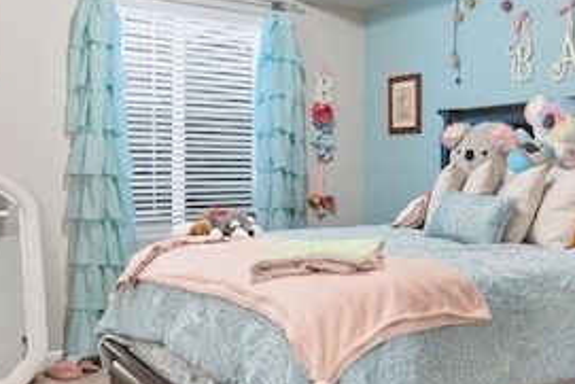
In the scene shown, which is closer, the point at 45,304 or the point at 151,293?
the point at 151,293

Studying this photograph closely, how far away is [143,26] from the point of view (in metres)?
3.90

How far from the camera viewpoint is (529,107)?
3.06 m

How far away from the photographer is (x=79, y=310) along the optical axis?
362 cm

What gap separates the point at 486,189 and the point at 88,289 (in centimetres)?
227

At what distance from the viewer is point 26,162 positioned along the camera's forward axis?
3566 mm

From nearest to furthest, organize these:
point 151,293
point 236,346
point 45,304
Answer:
1. point 236,346
2. point 151,293
3. point 45,304

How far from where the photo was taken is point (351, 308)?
1.57 m

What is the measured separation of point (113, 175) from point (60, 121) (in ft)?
1.38

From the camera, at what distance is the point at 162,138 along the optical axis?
4.01 meters

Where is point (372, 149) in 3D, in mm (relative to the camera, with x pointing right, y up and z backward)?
(660, 327, -4581)

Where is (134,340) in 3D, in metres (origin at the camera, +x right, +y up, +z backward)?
(-0.57, -0.57, -2.47)

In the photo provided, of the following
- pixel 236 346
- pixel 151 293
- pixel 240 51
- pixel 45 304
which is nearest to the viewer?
pixel 236 346

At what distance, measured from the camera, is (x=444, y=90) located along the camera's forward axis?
394cm

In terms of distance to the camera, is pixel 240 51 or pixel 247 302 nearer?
pixel 247 302

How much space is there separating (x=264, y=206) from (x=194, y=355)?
7.32ft

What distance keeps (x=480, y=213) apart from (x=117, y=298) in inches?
62.1

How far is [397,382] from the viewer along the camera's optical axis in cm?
153

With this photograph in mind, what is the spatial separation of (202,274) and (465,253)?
98cm

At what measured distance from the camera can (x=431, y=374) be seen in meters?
1.58

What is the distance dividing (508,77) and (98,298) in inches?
105

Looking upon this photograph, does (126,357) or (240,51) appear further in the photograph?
(240,51)

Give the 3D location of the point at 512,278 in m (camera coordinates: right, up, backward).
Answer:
(0.70, -0.27, -1.84)
